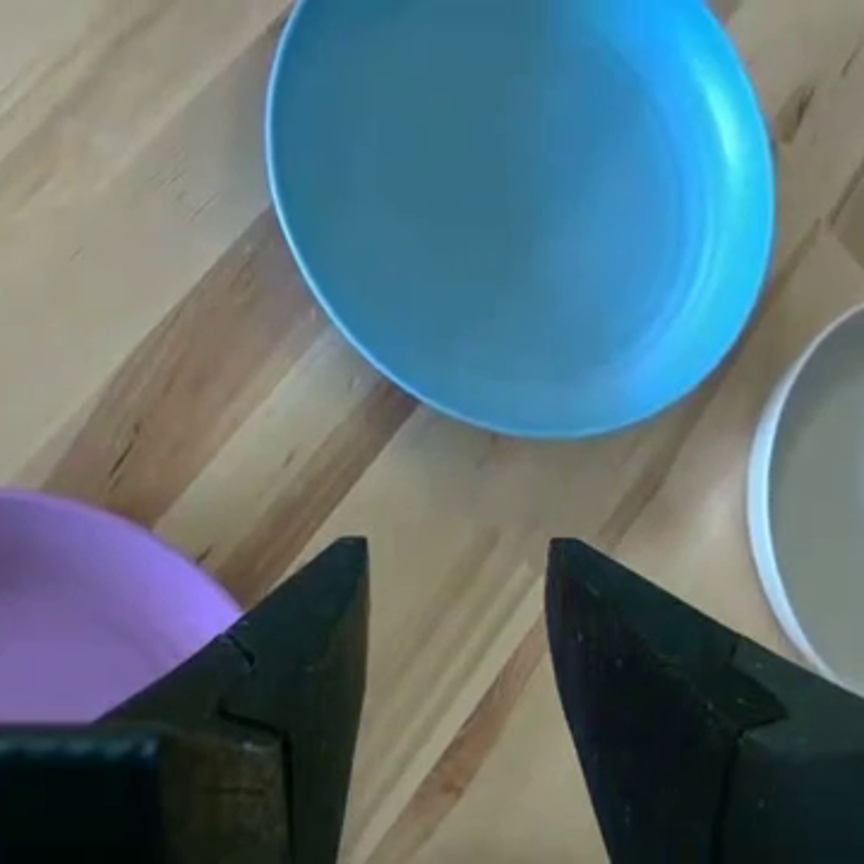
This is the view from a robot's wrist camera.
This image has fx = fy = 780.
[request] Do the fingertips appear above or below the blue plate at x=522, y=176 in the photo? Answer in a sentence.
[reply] The fingertips appear below the blue plate at x=522, y=176 in the photo.
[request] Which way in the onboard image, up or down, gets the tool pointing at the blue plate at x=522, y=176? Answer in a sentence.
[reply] Shift up.
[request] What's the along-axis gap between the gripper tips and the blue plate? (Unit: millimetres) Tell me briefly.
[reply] 224mm in the pointing direction.
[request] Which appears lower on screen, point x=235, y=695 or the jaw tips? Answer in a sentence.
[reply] In the image, point x=235, y=695 appears lower than the jaw tips.
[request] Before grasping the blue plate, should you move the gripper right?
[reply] yep
